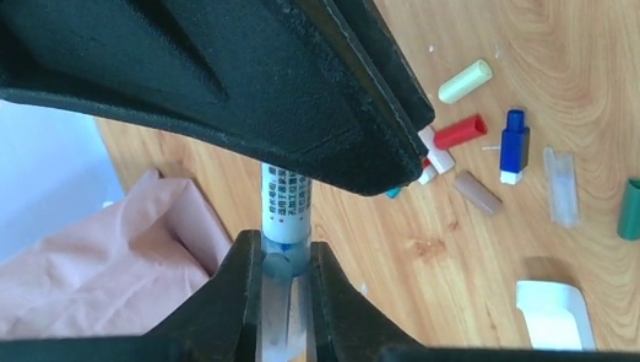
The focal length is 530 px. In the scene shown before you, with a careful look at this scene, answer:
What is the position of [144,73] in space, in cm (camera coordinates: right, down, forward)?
(-3.2, -2.0, 9.5)

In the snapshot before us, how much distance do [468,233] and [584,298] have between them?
0.246ft

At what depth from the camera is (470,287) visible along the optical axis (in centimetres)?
36.6

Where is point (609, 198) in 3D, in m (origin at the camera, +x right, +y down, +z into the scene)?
(0.152, 0.009, 0.286)

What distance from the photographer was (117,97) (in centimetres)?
9.9

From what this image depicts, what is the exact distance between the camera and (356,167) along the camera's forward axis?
0.094 meters

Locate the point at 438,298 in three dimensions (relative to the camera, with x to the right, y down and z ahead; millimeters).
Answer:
(85, 85, 388)

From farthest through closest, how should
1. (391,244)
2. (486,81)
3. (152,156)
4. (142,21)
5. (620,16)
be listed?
(152,156) → (391,244) → (486,81) → (620,16) → (142,21)

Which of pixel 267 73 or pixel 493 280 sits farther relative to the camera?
pixel 493 280

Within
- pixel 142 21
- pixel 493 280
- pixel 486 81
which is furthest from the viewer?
pixel 493 280

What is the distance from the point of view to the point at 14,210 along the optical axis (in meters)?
0.597

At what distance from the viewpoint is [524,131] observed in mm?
295

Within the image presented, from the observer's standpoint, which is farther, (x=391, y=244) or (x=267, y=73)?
(x=391, y=244)

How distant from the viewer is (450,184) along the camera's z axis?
0.346 meters

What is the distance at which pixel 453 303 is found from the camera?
1.251 feet

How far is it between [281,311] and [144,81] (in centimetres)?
5.8

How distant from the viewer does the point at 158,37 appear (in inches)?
3.48

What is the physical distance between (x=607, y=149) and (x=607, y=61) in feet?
0.146

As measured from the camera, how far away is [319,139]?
0.304 feet

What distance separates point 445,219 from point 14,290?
356mm

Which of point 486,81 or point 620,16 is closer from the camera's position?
point 620,16

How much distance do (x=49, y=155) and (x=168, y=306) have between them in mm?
271

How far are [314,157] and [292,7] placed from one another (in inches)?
1.08
